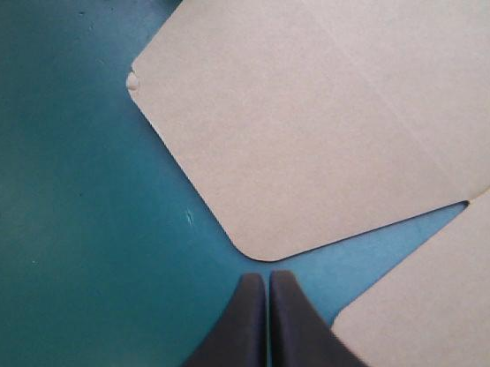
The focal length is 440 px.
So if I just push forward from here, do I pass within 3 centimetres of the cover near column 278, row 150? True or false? true
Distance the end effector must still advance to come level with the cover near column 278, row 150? Around 4.2 inches forward.
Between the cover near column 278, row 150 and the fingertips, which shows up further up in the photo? The cover near column 278, row 150 is further up in the photo.
